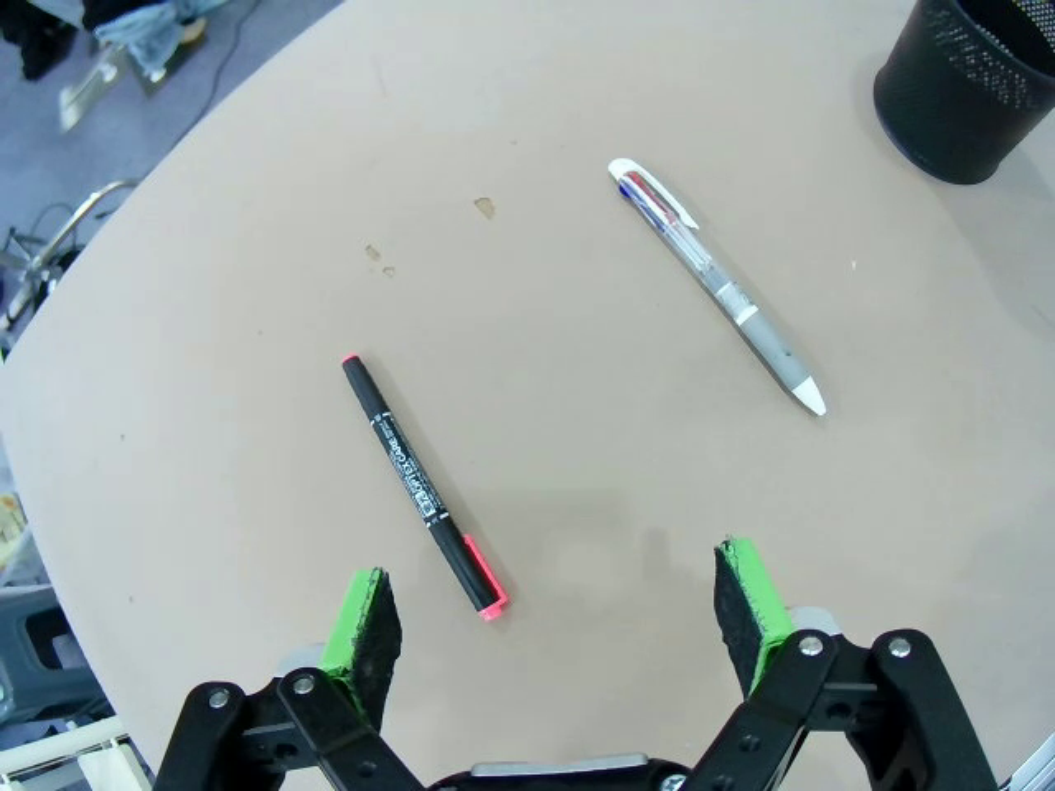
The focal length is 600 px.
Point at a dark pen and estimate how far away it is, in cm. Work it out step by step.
Position in the image: (421, 485)
Edges: (343, 363), (499, 616)
Size in pixels = √((499 - 343)² + (616 - 363)²) = 297 px
Actual size ≈ 13.0 cm
Distance from the camera = focal length · actual size / size in pixels = 600 · 13.0 / 297 = 26.3 cm
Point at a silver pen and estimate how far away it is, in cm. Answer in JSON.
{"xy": [717, 285], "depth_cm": 23.8}
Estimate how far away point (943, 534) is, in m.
0.214
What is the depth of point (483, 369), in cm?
25.9
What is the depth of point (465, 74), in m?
0.278
